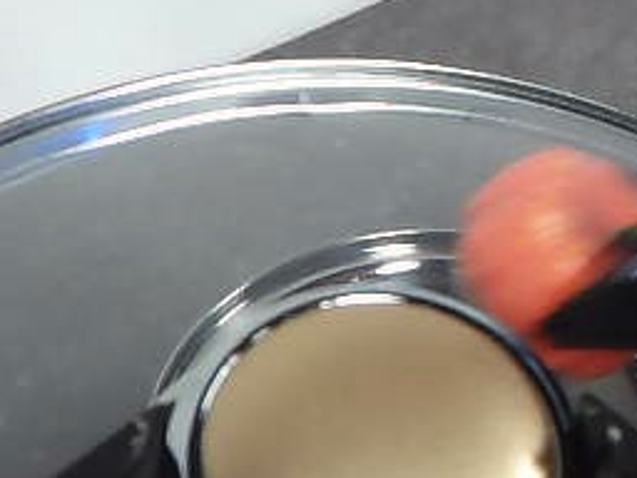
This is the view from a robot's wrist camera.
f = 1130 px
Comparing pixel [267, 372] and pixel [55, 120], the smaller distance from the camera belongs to pixel [267, 372].
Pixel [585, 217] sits 240 millimetres from the camera.
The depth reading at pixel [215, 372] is 118 millimetres.
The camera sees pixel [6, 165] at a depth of 225 millimetres.
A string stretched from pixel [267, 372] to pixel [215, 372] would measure 5 millimetres.
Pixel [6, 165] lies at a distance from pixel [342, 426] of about 132 millimetres.
